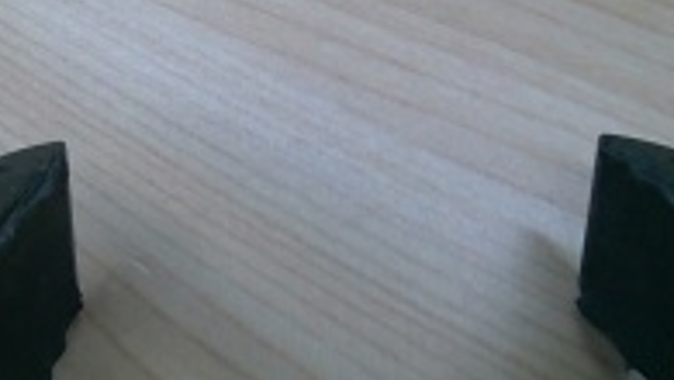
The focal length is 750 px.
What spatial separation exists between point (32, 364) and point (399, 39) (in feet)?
0.256

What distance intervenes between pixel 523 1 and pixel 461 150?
0.032m

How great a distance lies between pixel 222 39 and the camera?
124 mm

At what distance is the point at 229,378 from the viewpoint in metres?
0.102

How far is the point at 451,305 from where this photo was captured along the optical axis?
108 millimetres

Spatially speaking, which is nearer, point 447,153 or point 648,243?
point 648,243

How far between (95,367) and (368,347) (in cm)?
3.7

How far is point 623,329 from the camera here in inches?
3.54

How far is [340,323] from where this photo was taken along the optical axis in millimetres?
106

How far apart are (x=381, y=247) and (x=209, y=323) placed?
1.06 inches

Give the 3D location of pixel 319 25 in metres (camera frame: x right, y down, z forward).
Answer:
(-0.003, -0.028, 0.126)

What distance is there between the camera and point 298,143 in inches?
4.59

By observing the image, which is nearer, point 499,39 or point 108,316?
point 108,316

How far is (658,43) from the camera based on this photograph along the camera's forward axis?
0.129m

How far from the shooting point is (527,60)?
0.126 meters

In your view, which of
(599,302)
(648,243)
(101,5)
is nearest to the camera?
(648,243)

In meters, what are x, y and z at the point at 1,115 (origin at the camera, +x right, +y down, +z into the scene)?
(-0.054, -0.012, 0.115)

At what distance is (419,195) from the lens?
0.114 meters

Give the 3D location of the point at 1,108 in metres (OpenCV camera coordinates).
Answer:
(-0.054, -0.013, 0.116)

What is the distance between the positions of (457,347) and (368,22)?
55mm

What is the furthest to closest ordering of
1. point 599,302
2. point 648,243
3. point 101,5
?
point 101,5 > point 599,302 > point 648,243

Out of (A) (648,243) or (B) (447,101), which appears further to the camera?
(B) (447,101)

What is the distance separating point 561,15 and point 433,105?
30 millimetres
